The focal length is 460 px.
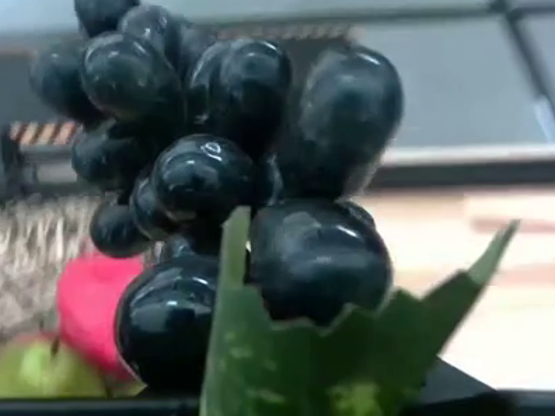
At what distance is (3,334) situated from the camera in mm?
336

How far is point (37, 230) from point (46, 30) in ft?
6.664

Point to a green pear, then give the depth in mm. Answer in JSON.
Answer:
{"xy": [38, 371], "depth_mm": 228}

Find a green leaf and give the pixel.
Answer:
(310, 378)

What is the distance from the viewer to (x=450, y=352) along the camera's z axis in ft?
1.138

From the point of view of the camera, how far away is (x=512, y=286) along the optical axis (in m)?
0.378

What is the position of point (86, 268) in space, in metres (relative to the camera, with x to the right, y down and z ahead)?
(-0.128, 0.040, 0.292)

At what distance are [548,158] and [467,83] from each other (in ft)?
4.706

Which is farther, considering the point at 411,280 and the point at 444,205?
the point at 444,205

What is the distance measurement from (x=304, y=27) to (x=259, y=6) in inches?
9.68

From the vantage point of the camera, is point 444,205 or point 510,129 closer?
point 444,205

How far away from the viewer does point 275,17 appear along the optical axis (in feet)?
6.439

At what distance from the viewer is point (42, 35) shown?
6.622ft

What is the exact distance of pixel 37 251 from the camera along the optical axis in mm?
376

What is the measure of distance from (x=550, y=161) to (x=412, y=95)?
1.334m

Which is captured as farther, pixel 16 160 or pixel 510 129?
pixel 510 129

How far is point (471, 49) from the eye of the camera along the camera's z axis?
1.838m

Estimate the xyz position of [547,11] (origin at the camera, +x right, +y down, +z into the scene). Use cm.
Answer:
(110.1, -80.2, 196.9)

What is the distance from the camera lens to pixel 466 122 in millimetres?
1627
